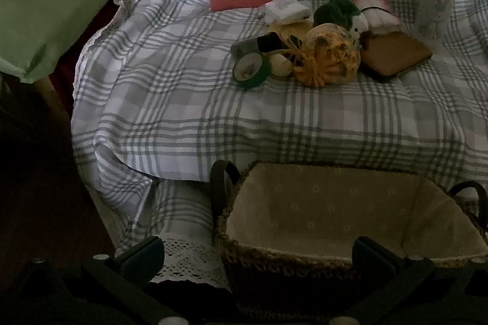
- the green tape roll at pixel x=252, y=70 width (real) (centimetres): 5
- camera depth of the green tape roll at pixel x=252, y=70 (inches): 13
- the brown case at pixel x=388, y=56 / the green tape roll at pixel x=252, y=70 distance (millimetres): 204
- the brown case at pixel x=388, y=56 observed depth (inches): 15
